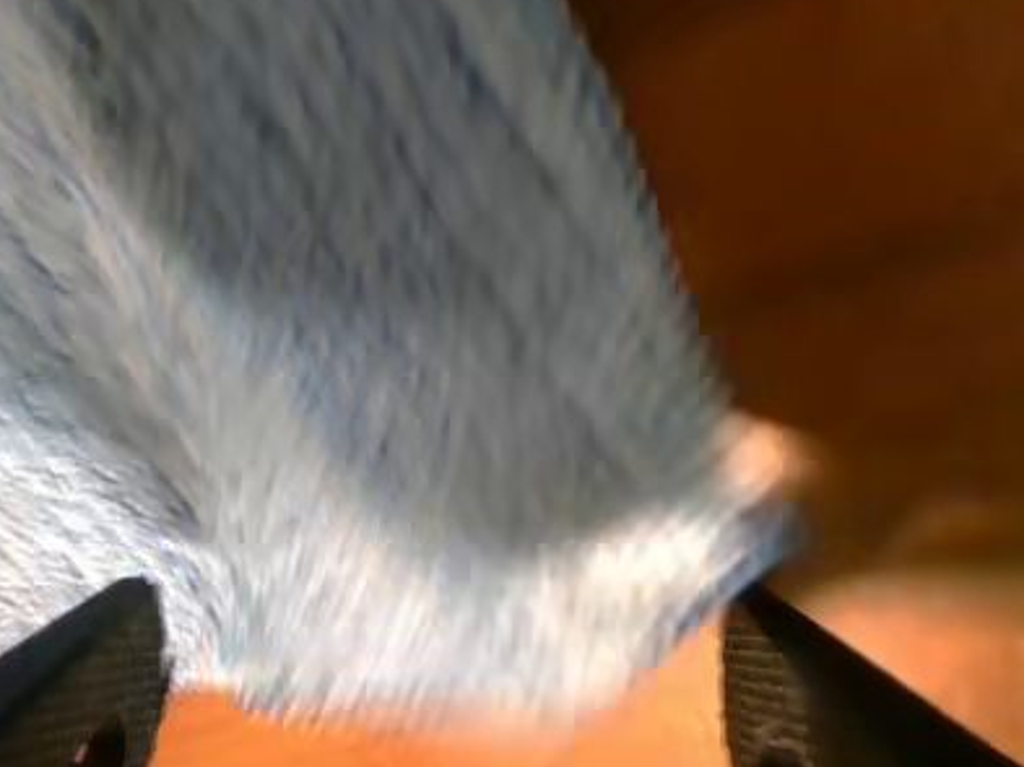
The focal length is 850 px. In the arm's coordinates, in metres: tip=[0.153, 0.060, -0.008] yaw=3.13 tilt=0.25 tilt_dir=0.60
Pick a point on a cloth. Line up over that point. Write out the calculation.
Cloth: pixel (146, 276)
Spot straight below the gripper: (454, 599)
Gap right in the image ~ -0.032 m
Gap up in the image ~ 0.040 m
Image right, in the arm's axes = (cos(yaw), sin(yaw)) = (cos(3.13), sin(3.13)) = (-1.000, 0.012)
Image up, in the arm's axes = (-sin(yaw), cos(yaw)) = (-0.012, -1.000)
Move = gap right * image right + gap up * image up = -0.032 * (-1.000, 0.012) + 0.040 * (-0.012, -1.000) = (0.032, -0.040) m
Goal = tip + move = (0.153, 0.060) + (0.032, -0.040) = (0.185, 0.020) m
Length of the move = sqrt(0.032**2 + (-0.040)**2) = 0.051 m
Already lined up (within 0.02 m)? 0.051 >= 0.02, so no
